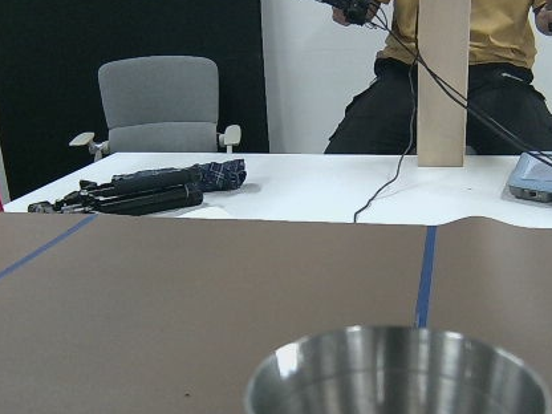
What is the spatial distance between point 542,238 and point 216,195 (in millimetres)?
660

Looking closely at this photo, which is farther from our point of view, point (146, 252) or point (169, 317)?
point (146, 252)

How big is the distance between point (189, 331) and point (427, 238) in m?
0.266

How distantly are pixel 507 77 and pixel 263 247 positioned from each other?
1.132 meters

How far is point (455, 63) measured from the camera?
115.7cm

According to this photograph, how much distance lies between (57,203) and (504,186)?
2.460 ft

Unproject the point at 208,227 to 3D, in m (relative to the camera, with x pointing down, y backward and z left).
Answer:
(0.023, -0.691, 0.073)

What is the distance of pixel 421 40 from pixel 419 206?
0.350 meters

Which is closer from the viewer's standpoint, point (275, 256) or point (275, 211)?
point (275, 256)

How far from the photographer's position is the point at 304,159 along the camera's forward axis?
1342 millimetres

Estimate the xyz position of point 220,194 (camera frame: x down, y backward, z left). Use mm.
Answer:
(-22, -1142, 99)

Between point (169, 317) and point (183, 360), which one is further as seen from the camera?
point (169, 317)

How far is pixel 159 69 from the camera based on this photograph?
2.357 metres

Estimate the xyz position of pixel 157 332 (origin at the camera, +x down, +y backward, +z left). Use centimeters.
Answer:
(9.8, -48.5, 9.2)

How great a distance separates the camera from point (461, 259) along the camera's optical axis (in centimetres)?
56.3

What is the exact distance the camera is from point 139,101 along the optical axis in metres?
2.382

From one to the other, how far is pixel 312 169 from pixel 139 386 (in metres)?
0.890

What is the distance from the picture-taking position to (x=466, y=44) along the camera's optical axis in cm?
114.3

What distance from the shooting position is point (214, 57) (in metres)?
2.412

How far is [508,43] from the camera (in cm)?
154.6

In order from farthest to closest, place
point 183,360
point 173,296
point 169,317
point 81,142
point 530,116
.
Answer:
point 81,142
point 530,116
point 173,296
point 169,317
point 183,360

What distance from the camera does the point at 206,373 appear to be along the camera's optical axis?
0.425m

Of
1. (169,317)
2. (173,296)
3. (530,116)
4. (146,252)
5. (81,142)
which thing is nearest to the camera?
(169,317)
